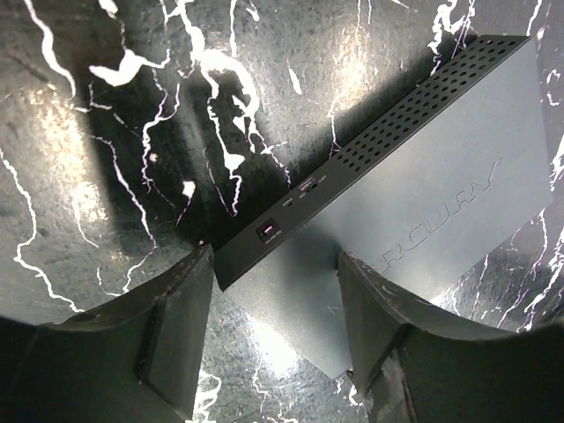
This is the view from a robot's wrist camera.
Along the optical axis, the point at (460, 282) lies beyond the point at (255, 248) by 3.8 inches.
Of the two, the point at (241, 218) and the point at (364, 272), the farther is the point at (241, 218).
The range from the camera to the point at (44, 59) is 4.1 inches.
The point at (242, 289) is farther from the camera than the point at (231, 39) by 0.8 inches.
